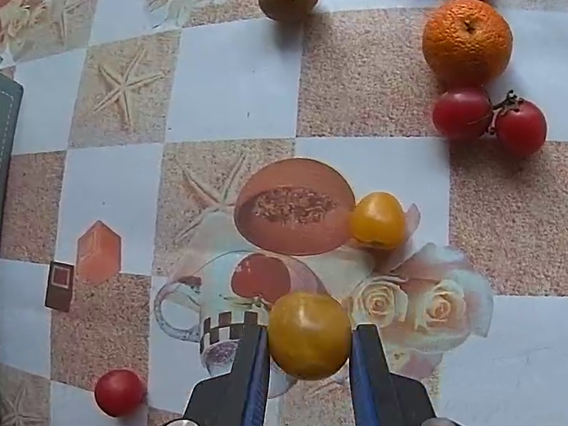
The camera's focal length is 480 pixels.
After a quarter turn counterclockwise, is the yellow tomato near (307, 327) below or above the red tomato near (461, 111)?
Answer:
Below.
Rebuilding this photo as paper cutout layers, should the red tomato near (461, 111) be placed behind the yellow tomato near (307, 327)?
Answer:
Yes.
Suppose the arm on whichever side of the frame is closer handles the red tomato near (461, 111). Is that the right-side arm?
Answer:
Yes.
